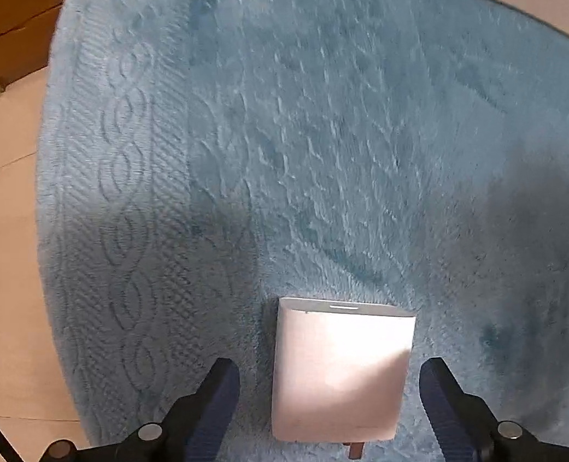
[request] What's the distance from my viewpoint to the surface at (80, 210)?
[reply] around 5.6in
[request] Checking: how far is the spot @ (340, 374) from the surface at (423, 275)?
[reply] around 2.8in
[request] Looking at this photo, is the spot @ (340, 374) farther from the camera than the surface at (413, 80)?
[reply] no
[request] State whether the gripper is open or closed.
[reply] It is open.
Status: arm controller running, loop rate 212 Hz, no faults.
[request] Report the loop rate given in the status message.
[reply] 212 Hz
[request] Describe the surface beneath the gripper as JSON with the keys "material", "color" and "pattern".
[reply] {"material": "fabric", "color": "blue", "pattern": "cable-knit style texture"}
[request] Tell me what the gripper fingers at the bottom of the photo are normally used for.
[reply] They are normally used for grasping and holding objects.
